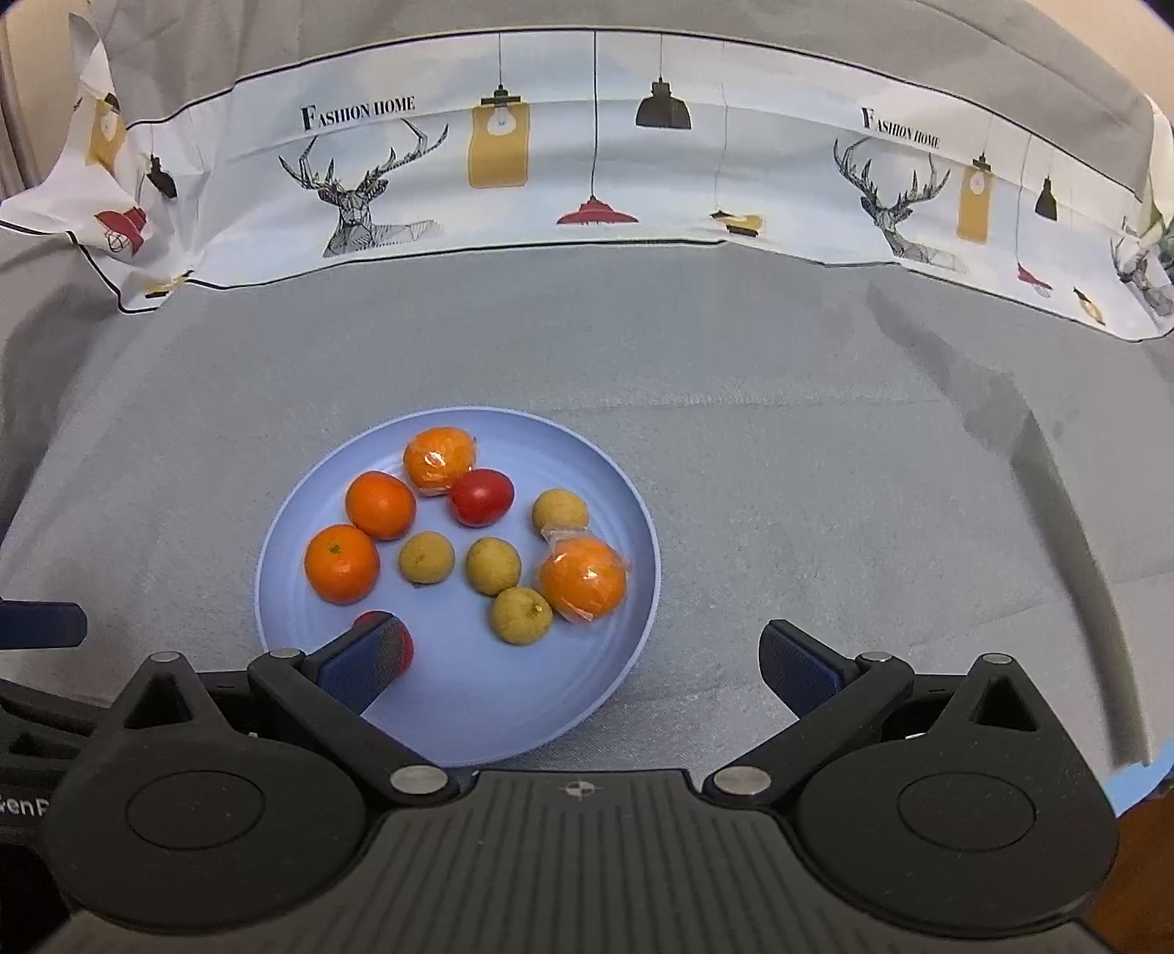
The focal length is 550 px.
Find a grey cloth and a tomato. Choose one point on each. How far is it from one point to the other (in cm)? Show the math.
Grey cloth: pixel (931, 472), depth: about 32.7 cm
Tomato: pixel (478, 498), depth: about 27.7 cm
Offset in the image plane: about 29.6 cm
Depth offset = 32.7 - 27.7 = 5.0 cm
Distance = sqrt(offset in the image plane^2 + depth offset^2) = sqrt(29.6^2 + 5.0^2) = 30.0 cm
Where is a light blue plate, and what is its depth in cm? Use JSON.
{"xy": [475, 700], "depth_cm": 23.2}
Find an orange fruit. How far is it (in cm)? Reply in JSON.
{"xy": [340, 561], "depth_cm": 24.3}
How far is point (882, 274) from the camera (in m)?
0.46
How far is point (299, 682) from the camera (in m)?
0.08
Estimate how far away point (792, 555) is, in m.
0.29
